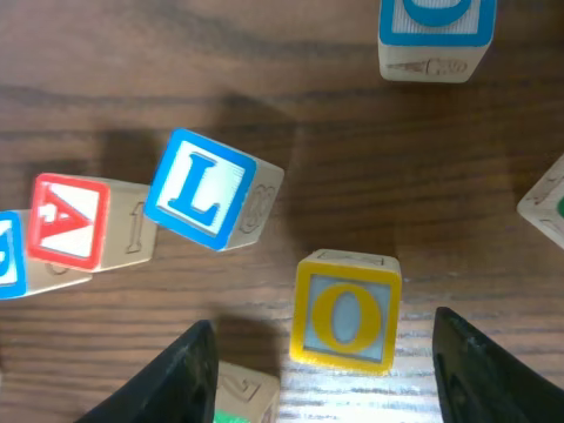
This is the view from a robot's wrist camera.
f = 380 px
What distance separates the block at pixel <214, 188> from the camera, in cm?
The camera is 11.5 cm from the block at pixel <214, 188>.
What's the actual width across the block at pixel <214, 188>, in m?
About 0.040 m.
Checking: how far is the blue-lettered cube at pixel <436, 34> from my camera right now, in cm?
10.3 cm or so.
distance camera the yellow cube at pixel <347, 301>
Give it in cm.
Close to 10.6 cm.
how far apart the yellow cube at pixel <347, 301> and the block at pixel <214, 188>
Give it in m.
Close to 0.051 m.
